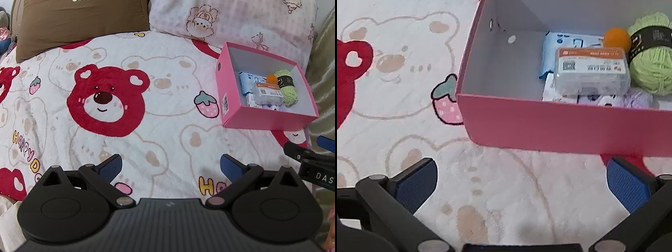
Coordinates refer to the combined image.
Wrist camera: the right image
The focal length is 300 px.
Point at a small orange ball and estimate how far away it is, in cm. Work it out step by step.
Pixel: (616, 37)
Opposite edges: (603, 36), (630, 42)
Size in the image = √((630 - 603)² + (42 - 36)²) = 28 px
Physical size ≈ 3.8 cm
Depth = focal length · physical size / size in the image = 300 · 3.8 / 28 = 40.7 cm
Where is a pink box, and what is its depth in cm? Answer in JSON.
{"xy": [588, 125], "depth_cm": 29.3}
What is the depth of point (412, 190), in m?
0.106
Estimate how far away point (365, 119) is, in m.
0.379
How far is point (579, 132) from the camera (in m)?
0.308
